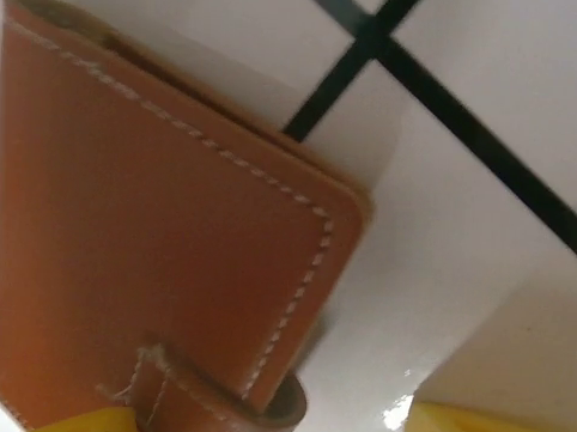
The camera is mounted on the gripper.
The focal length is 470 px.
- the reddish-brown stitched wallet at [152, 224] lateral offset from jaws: left by 2.0 cm
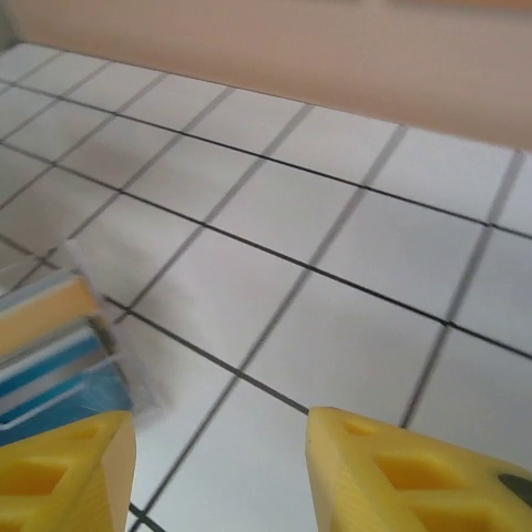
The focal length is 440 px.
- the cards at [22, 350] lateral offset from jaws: left by 11.0 cm
